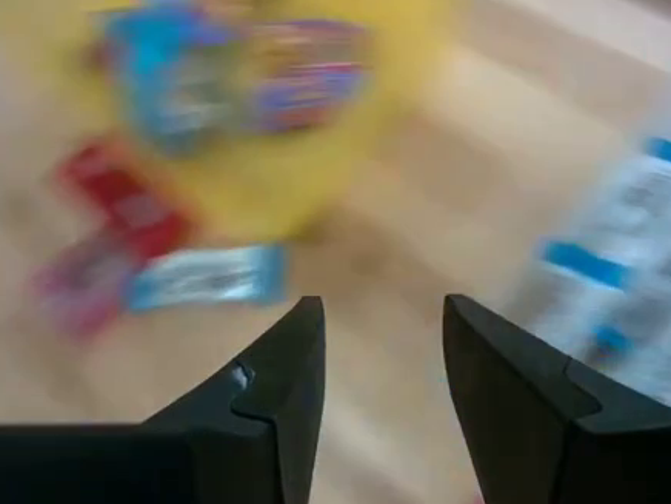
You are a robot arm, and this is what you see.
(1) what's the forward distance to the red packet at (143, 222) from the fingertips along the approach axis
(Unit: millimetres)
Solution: 193 mm
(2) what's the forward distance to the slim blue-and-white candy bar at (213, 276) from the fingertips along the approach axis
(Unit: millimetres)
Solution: 161 mm
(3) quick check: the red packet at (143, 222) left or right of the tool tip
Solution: left
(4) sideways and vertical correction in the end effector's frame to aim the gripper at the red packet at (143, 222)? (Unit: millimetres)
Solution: 136 mm to the left / 43 mm down
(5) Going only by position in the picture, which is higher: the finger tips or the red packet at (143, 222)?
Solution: the red packet at (143, 222)
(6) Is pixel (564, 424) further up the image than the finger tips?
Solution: no
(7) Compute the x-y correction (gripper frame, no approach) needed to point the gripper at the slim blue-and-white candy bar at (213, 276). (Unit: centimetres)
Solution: 8.7 cm to the left / 6.4 cm down
